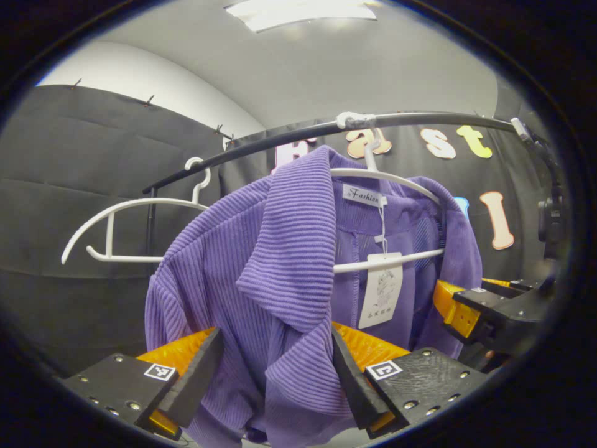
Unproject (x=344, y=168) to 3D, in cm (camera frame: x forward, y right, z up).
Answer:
(17.5, 4.4, 5.7)

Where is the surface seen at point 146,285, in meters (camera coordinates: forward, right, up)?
(0.616, -0.624, -0.297)

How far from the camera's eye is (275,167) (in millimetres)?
1031

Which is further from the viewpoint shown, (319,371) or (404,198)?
(404,198)

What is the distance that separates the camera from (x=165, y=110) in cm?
77.3

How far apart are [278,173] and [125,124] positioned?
3.364 ft

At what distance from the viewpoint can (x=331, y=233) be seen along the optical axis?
0.109m

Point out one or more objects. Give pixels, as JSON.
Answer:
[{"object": "black rail", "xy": [429, 116]}, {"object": "white hanger", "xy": [398, 180]}]

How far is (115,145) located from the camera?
20.83 inches

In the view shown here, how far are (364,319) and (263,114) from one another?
8.879 ft

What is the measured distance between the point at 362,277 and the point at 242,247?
11.7cm

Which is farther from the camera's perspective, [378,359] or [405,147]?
[405,147]

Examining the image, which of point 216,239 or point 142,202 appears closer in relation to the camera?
point 216,239

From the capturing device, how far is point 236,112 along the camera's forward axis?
5.892 ft

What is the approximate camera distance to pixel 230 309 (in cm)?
11.9

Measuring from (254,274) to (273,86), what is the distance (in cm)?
232.8

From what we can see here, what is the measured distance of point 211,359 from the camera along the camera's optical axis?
87 millimetres

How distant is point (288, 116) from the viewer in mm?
2310
